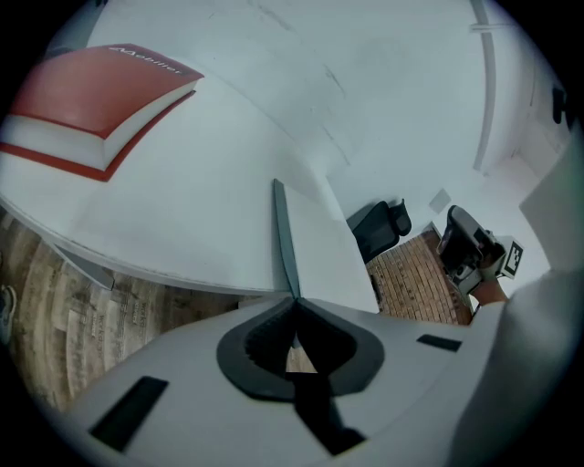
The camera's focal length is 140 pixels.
**Question:** depth from camera for pixel [381, 311]
**Answer:** The estimated depth of pixel [381, 311] from the camera is 117.8 centimeters.

**Question:** Depth estimate for pixel [413, 233], please.
**Answer:** The scene depth at pixel [413, 233] is 114.6 centimeters.

**Question:** What's the distance to pixel [338, 127] from the camera position?
**Answer:** Judging by eye, pixel [338, 127] is 48.8 centimeters from the camera.

**Question:** Pixel [370, 270] is less than 70 centimeters from camera, true? Write 1 for yes and 0 for no.
**Answer:** 0

**Question:** How far back from the lens is pixel [387, 134]?
**Answer:** The camera sees pixel [387, 134] at a depth of 50.8 centimeters.

**Question:** Guess how far pixel [402, 243] is from the lens.
**Answer:** Pixel [402, 243] has a depth from the camera of 126.7 centimeters.

**Question:** How far away from the viewer does pixel [413, 254] sit?
**Answer:** From the lens, pixel [413, 254] is about 115.4 centimeters away.

**Question:** Kindly provide the distance between pixel [413, 233] and pixel [413, 254].
**Answer:** The distance separating pixel [413, 233] and pixel [413, 254] is roughly 23.1 centimeters.

